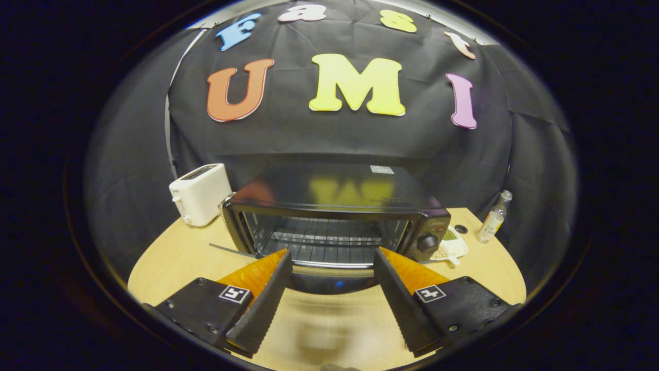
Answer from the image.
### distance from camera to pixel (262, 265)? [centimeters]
11.1 centimeters

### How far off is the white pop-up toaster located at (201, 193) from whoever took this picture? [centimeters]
38.2 centimeters

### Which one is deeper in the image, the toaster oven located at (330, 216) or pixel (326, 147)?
pixel (326, 147)

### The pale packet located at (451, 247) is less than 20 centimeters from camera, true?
no

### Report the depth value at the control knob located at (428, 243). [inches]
7.8 inches

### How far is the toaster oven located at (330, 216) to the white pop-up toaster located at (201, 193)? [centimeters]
42.4 centimeters

